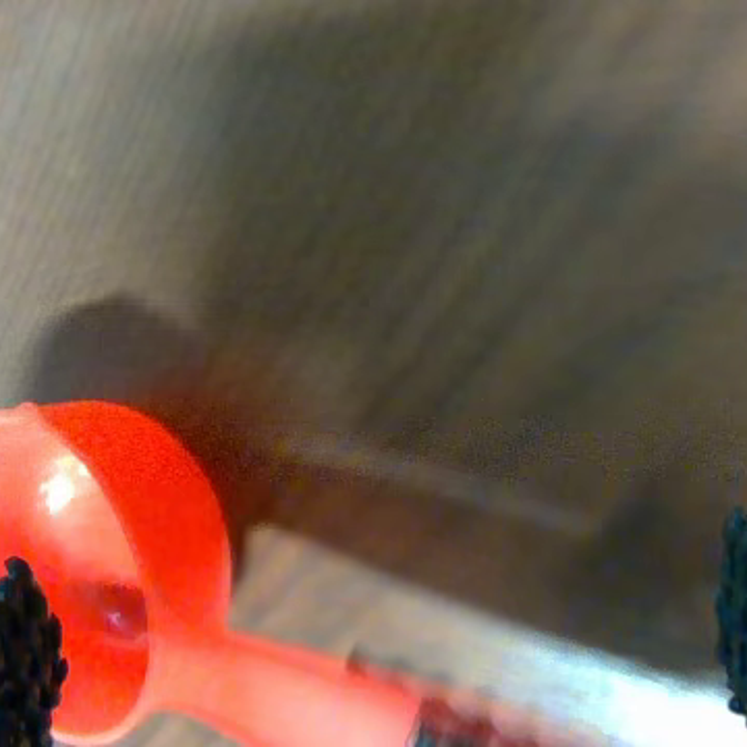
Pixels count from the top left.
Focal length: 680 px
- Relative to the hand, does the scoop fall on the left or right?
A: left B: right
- A
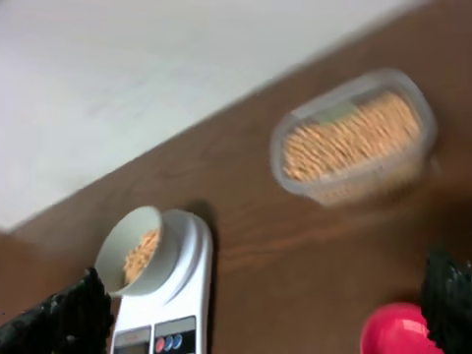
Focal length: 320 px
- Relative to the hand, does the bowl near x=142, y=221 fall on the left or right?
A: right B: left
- B
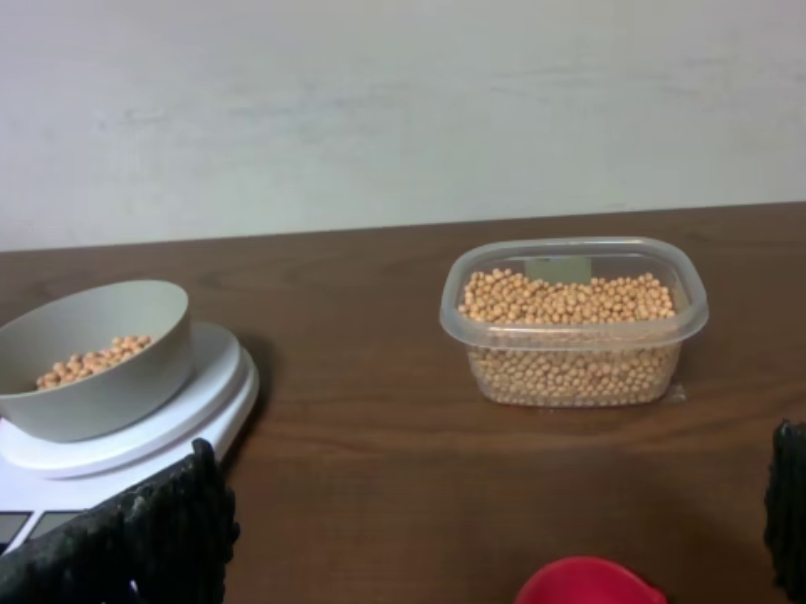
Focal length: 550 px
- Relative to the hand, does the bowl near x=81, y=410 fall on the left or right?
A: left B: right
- A
